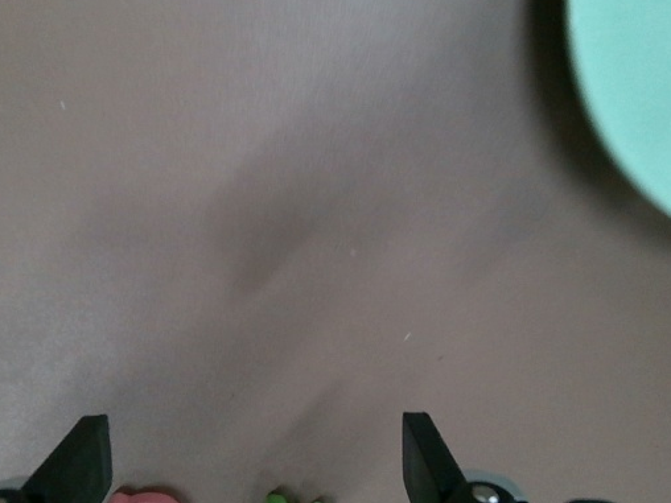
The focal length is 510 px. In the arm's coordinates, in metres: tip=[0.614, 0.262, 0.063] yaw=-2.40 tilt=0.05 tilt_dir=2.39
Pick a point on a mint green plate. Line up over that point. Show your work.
Mint green plate: at (643, 65)
Going straight down, the gripper lands at: (263, 350)
Error right in the image ≈ 0.158 m
Error up in the image ≈ 0.120 m
Image right, in the arm's axes = (cos(yaw), sin(yaw)) = (cos(-2.40), sin(-2.40)) = (-0.737, -0.675)
Image up, in the arm's axes = (-sin(yaw), cos(yaw)) = (0.675, -0.737)
Move = error right × image right + error up × image up = 0.158 × (-0.737, -0.675) + 0.120 × (0.675, -0.737) = (-0.035, -0.195) m
Target = tip + move = (0.614, 0.262) + (-0.035, -0.195) = (0.579, 0.067) m
Length of the move = √((-0.035)² + (-0.195)²) = 0.198 m
Lined up before moving (within 0.02 m)? 0.198 ≥ 0.02, so no
